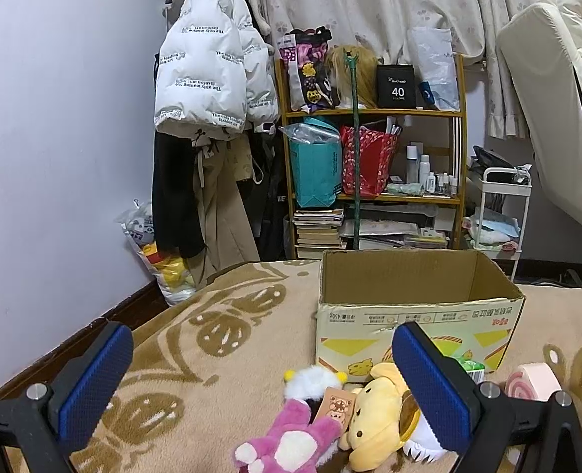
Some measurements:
the camera and the spot at pixel (471, 256) less than 79 centimeters apart?
Answer: yes
How much farther away does the spot at pixel (28, 171) sit than the spot at pixel (332, 296)? Measure in cm.
Answer: 27.2
Judging from the image, how far is the spot at pixel (414, 46) from the spot at pixel (276, 362)? Measure in cm.
Answer: 112.3
Which is the more distant of the spot at pixel (322, 386) and the spot at pixel (414, 46)?
Answer: spot at pixel (414, 46)
